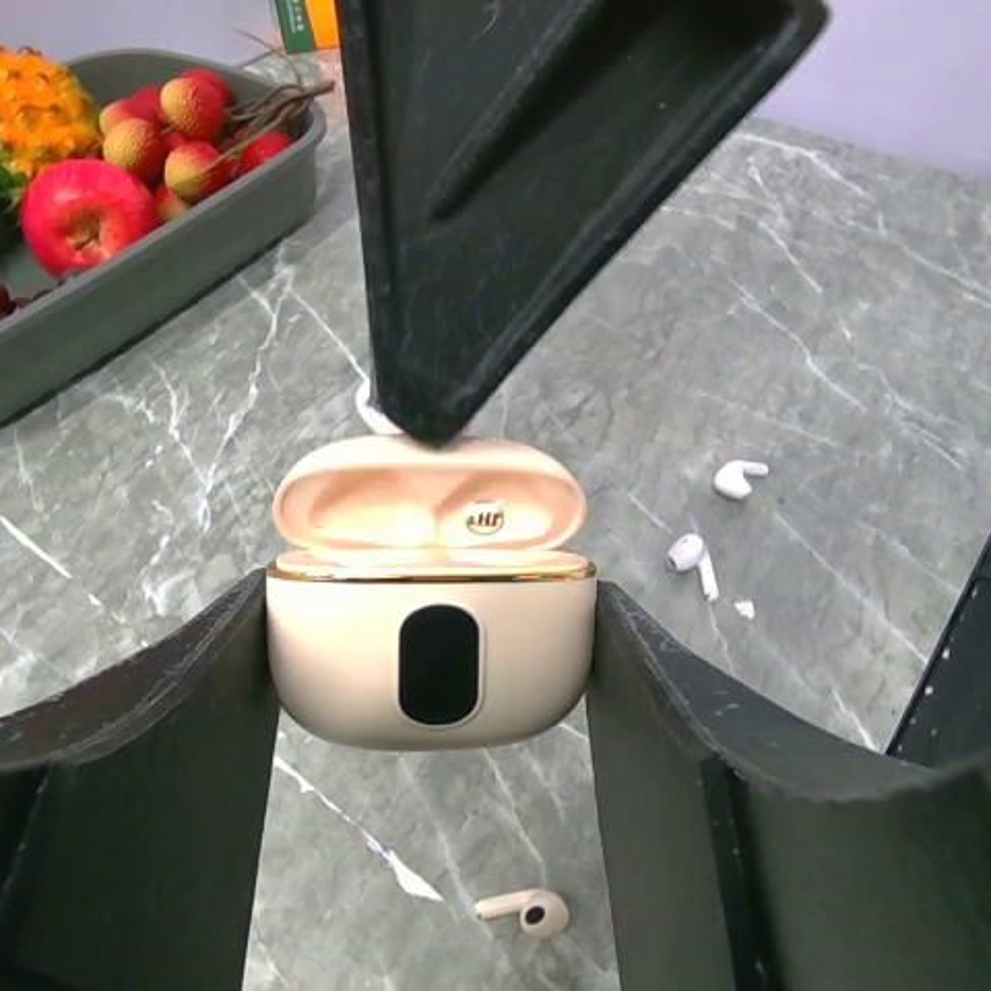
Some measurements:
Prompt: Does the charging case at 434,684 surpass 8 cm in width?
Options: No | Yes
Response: No

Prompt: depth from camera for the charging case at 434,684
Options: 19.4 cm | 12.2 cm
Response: 12.2 cm

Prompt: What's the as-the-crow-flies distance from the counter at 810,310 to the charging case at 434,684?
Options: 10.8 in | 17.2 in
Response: 17.2 in

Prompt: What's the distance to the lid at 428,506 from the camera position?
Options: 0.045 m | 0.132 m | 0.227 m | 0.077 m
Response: 0.132 m

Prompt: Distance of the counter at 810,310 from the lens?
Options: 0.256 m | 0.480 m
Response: 0.480 m

